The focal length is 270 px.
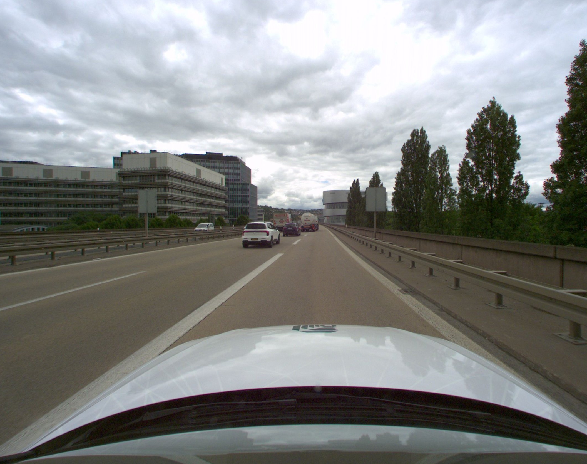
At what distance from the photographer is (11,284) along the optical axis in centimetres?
720

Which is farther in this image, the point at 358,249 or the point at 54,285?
the point at 358,249

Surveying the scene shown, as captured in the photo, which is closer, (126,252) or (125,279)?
(125,279)

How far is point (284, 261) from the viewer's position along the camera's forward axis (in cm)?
1091

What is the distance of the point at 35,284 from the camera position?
713cm

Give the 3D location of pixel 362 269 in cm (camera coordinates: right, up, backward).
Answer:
(230, -121, -888)

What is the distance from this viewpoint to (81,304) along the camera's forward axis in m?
5.33

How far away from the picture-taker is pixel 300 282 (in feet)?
23.0

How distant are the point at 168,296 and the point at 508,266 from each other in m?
7.21

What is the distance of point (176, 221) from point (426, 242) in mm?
65072

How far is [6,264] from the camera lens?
998cm

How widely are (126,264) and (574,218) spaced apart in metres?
21.7

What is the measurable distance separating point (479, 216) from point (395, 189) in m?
23.0

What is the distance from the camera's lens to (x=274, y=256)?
1245 cm

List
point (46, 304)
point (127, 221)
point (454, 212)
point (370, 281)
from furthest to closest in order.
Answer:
point (127, 221) > point (454, 212) > point (370, 281) > point (46, 304)

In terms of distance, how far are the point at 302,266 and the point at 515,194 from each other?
23.6m

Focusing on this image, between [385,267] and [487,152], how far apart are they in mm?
20904

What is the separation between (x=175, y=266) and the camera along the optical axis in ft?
32.2

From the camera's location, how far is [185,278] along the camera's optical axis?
7.79 m

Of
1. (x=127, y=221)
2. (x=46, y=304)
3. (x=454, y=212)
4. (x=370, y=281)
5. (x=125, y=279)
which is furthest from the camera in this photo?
(x=127, y=221)

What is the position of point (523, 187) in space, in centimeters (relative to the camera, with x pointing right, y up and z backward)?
(2006, 382, -2204)

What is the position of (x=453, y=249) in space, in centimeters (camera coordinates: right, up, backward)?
(478, -52, -776)

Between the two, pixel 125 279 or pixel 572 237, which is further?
pixel 572 237
